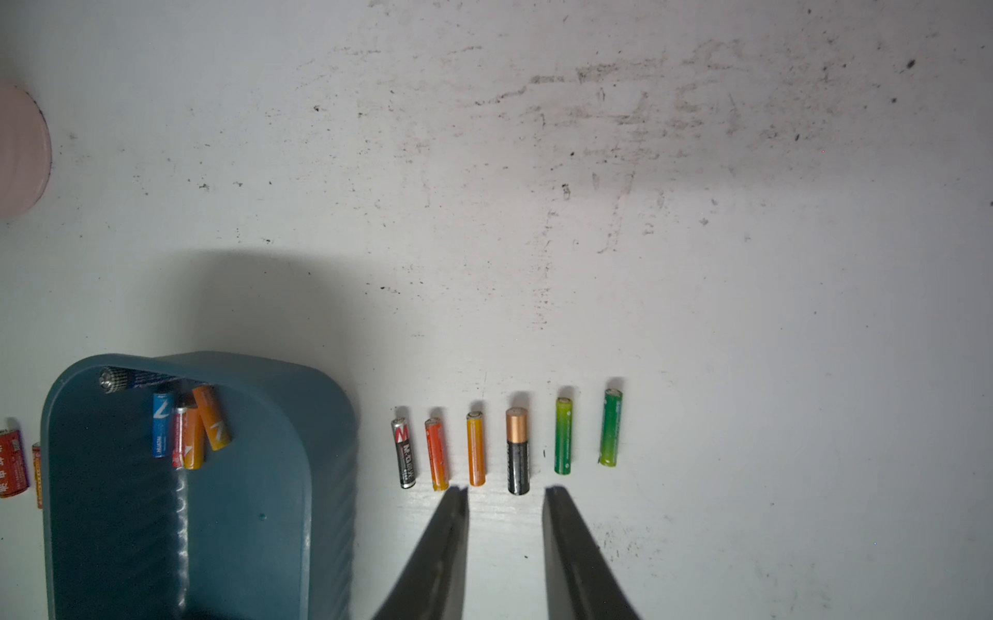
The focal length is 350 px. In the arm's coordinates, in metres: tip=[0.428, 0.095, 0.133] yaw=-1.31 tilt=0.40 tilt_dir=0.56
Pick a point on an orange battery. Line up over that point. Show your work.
Orange battery: at (474, 420)
Where the gripper would land: (522, 378)
Gap right in the image ≈ -0.029 m
Gap up in the image ≈ -0.024 m
Image right, in the arm's axes = (cos(yaw), sin(yaw)) = (cos(-1.31), sin(-1.31)) = (0.258, -0.966)
Image up, in the arm's axes = (-sin(yaw), cos(yaw)) = (0.966, 0.258)
Move = gap right × image right + gap up × image up = -0.029 × (0.258, -0.966) + (-0.024) × (0.966, 0.258) = (-0.031, 0.022) m
Goal = tip + move = (0.428, 0.095) + (-0.031, 0.022) = (0.397, 0.117) m
Length of the move = √((-0.031)² + 0.022²) = 0.038 m
Lined up before the move (within 0.02 m)? 0.038 ≥ 0.02, so no
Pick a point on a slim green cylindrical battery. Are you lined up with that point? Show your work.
Slim green cylindrical battery: at (563, 405)
Where the gripper would land: (522, 378)
Gap right in the image ≈ 0.026 m
Gap up in the image ≈ -0.013 m
Image right, in the arm's axes = (cos(yaw), sin(yaw)) = (cos(-1.31), sin(-1.31)) = (0.258, -0.966)
Image up, in the arm's axes = (-sin(yaw), cos(yaw)) = (0.966, 0.258)
Move = gap right × image right + gap up × image up = 0.026 × (0.258, -0.966) + (-0.013) × (0.966, 0.258) = (-0.006, -0.028) m
Goal = tip + move = (0.428, 0.095) + (-0.006, -0.028) = (0.422, 0.067) m
Length of the move = √((-0.006)² + (-0.028)²) = 0.029 m
Lined up (within 0.02 m)? 0.029 ≥ 0.02, so no
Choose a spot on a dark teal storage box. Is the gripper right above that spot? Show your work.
Dark teal storage box: at (267, 500)
Where the gripper would land: (522, 378)
Gap right in the image ≈ -0.182 m
Gap up in the image ≈ -0.091 m
Image right, in the arm's axes = (cos(yaw), sin(yaw)) = (cos(-1.31), sin(-1.31)) = (0.258, -0.966)
Image up, in the arm's axes = (-sin(yaw), cos(yaw)) = (0.966, 0.258)
Move = gap right × image right + gap up × image up = -0.182 × (0.258, -0.966) + (-0.091) × (0.966, 0.258) = (-0.135, 0.152) m
Goal = tip + move = (0.428, 0.095) + (-0.135, 0.152) = (0.293, 0.247) m
Length of the move = √((-0.135)² + 0.152²) = 0.203 m
Lined up (within 0.02 m)? 0.203 ≥ 0.02, so no
